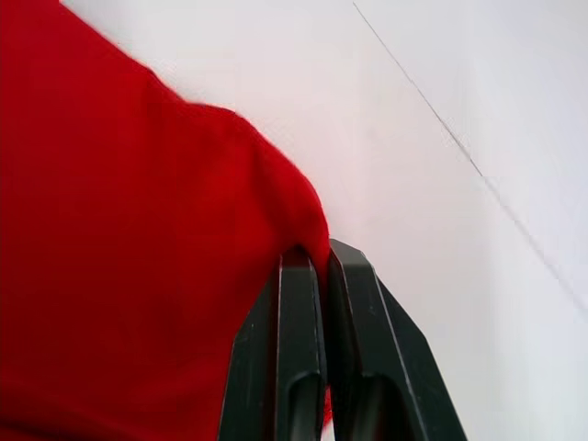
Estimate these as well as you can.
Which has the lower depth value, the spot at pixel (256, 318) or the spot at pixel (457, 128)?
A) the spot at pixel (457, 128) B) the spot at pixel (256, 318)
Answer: B
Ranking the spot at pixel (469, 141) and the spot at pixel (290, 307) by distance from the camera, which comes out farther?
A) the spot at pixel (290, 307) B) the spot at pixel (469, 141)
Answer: B
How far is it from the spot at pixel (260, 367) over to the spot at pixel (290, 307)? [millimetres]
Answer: 11 millimeters
